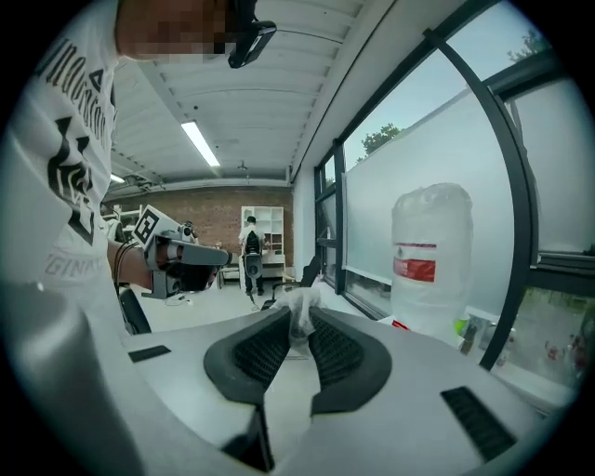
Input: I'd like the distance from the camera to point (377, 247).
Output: About 4.1 ft
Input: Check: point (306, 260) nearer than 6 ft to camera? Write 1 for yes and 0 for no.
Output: 0
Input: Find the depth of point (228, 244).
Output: About 11.0 ft
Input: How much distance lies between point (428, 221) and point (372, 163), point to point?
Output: About 4.1 ft
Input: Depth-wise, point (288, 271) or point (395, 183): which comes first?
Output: Point (395, 183)
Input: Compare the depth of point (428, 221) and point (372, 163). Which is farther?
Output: Point (372, 163)
